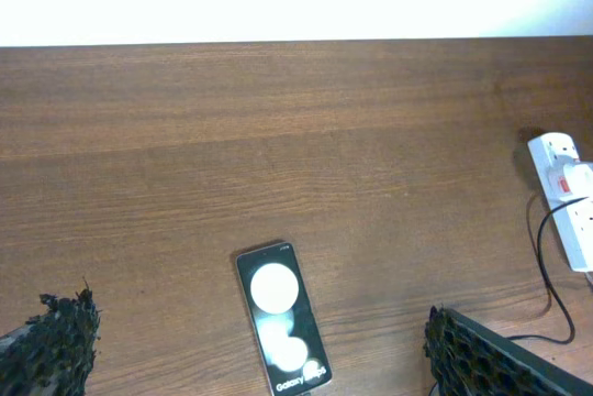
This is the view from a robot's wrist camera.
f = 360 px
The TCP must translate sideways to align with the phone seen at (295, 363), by 31 millimeters to the right.
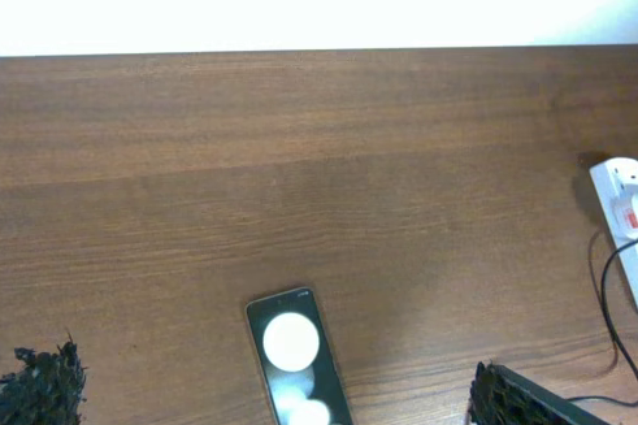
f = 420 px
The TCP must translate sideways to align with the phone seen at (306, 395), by 20 millimeters to the right.
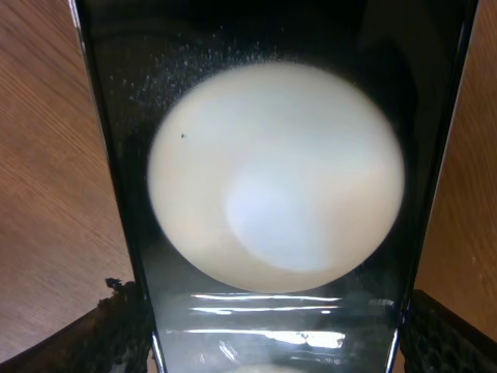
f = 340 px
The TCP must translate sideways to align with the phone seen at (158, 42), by 22 millimeters to the left.
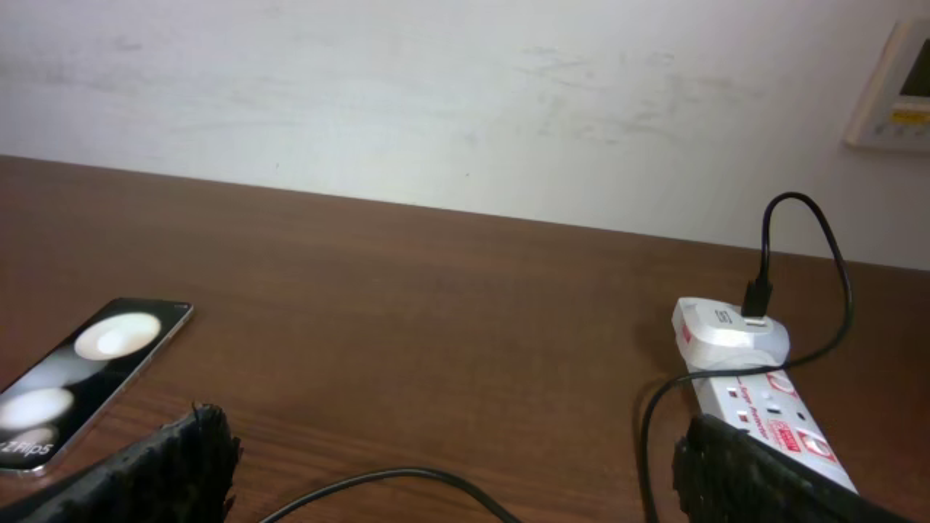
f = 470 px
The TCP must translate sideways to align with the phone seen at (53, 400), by 270 millimeters to the left.
